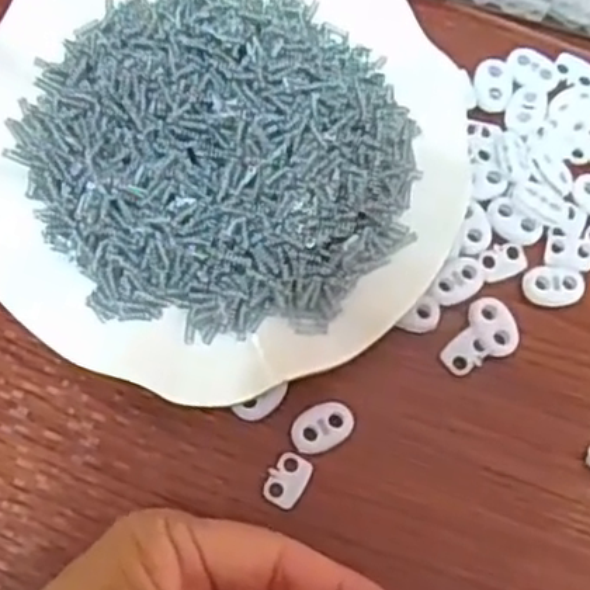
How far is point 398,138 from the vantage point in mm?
335

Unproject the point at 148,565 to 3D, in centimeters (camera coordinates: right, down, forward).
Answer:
(-4.0, 7.5, 24.1)

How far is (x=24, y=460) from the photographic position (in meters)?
0.311

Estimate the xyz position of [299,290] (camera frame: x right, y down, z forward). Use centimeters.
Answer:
(0.2, -0.2, 31.3)

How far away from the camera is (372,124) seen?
33.1cm

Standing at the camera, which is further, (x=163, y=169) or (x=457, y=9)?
(x=457, y=9)

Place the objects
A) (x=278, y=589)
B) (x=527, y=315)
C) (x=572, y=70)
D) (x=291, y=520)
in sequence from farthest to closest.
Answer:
(x=572, y=70) → (x=527, y=315) → (x=291, y=520) → (x=278, y=589)

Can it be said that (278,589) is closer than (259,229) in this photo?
Yes

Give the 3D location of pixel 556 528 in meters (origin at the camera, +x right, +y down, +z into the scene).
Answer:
(0.092, 0.082, 0.312)

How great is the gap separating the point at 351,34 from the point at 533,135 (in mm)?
81

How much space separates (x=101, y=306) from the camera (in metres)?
0.311

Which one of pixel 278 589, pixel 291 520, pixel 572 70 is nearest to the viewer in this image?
pixel 278 589

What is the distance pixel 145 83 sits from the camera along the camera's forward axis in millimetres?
331

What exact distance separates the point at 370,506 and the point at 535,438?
6.6 cm

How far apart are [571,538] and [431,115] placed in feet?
0.535

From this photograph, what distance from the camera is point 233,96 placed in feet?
1.084

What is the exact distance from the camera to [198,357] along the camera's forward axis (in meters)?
0.303

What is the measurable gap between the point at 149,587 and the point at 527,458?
0.150 metres

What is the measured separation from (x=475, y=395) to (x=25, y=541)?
167mm

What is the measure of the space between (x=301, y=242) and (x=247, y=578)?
0.120 meters

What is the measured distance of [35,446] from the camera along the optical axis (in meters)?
0.313

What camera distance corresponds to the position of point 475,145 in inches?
14.07
